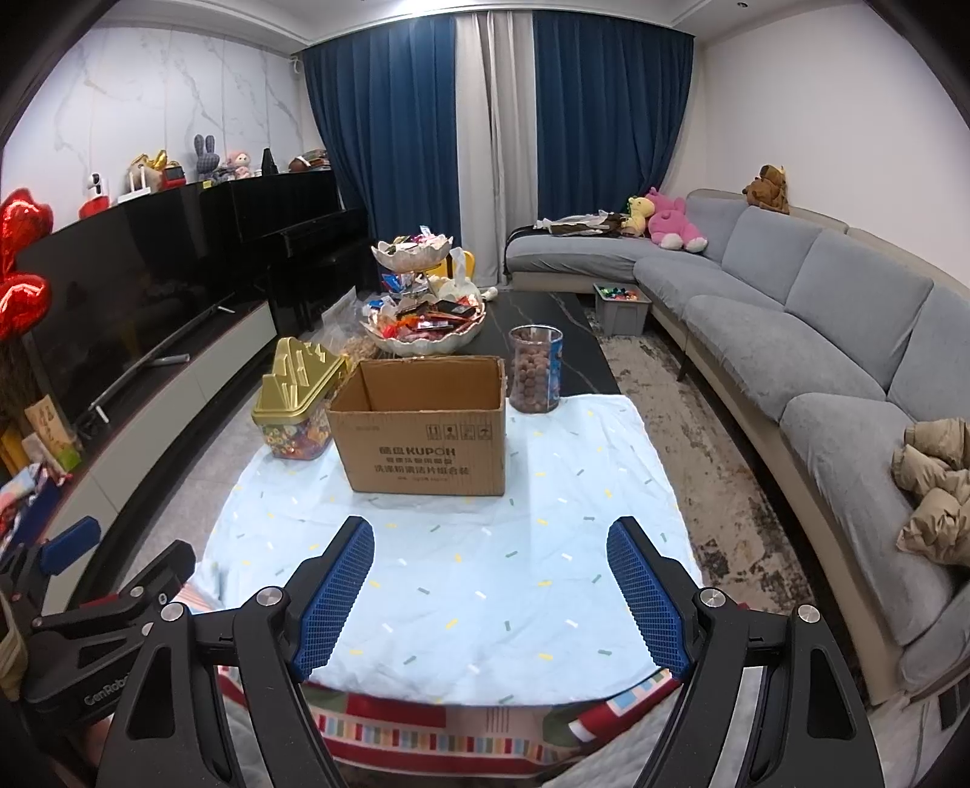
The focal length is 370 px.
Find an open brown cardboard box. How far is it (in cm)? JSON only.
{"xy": [425, 425], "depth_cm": 46.0}
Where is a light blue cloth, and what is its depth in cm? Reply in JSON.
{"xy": [461, 576], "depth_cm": 42.9}
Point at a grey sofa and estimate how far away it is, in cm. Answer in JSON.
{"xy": [789, 340], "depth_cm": 90.9}
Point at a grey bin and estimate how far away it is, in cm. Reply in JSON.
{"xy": [622, 310], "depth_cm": 183.4}
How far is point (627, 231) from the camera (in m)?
2.25
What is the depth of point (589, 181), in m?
2.38
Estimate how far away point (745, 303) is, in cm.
118.6
